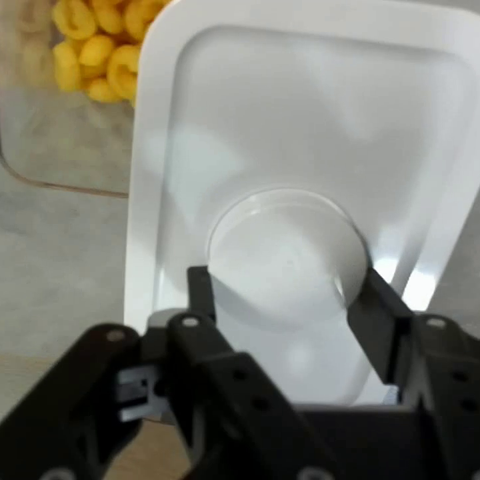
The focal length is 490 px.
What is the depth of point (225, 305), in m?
0.161
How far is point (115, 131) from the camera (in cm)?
43.2
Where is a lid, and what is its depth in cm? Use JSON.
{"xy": [325, 105], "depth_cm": 13.8}
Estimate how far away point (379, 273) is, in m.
0.165
